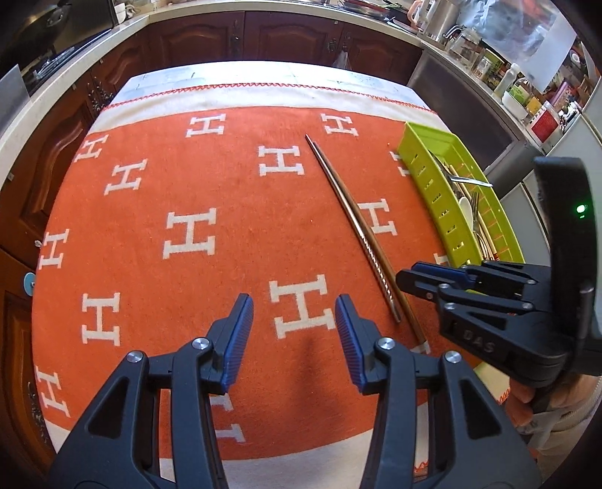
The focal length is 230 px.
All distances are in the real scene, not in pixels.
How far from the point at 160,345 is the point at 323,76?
18.94 inches

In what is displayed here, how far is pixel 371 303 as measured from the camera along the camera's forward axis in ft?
0.60

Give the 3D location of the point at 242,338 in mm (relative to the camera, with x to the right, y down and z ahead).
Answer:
(-23, 46, 95)

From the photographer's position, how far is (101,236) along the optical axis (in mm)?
164

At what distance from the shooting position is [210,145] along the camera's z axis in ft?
0.77

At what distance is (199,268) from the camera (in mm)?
172

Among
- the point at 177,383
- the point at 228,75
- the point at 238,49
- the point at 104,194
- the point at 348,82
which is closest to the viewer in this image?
the point at 177,383

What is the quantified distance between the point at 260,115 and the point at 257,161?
8.9 cm

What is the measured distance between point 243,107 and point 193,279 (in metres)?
0.23

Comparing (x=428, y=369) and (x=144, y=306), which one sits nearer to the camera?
(x=428, y=369)

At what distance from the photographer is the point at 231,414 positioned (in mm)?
126

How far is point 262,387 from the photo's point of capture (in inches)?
5.52

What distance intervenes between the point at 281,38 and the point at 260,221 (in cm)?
83.4

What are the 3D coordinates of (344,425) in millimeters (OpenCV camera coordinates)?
(38, 148, 132)

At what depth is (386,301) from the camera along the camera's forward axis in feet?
0.61

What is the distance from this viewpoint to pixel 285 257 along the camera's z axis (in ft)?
0.62

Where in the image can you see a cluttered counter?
(527, 87)

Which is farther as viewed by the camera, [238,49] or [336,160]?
[238,49]
